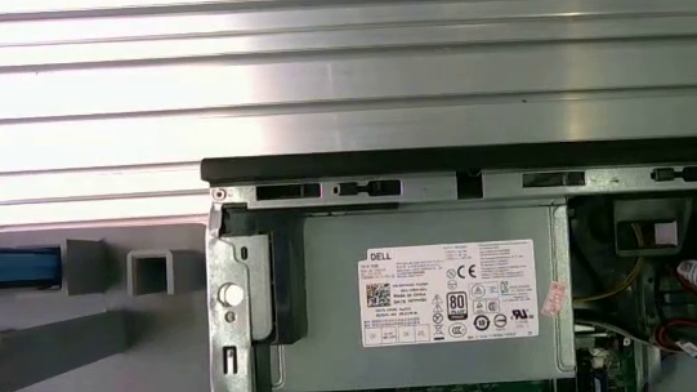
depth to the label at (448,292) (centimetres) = 22.2
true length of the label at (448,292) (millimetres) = 76
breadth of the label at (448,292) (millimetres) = 42
